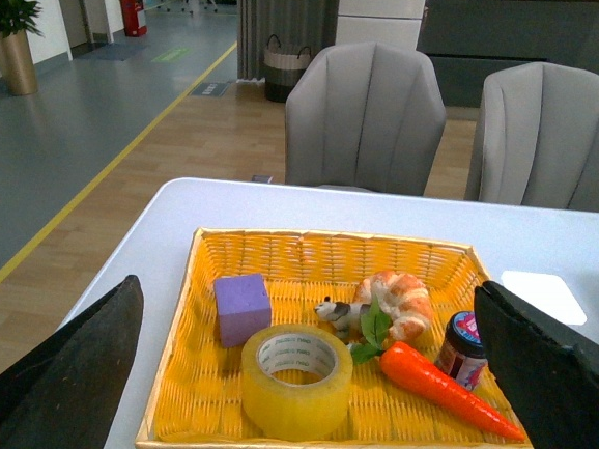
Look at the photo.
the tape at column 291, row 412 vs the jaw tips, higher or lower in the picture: Lower.
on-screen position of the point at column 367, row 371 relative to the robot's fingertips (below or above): Below.
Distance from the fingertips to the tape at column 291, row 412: 309 millimetres.
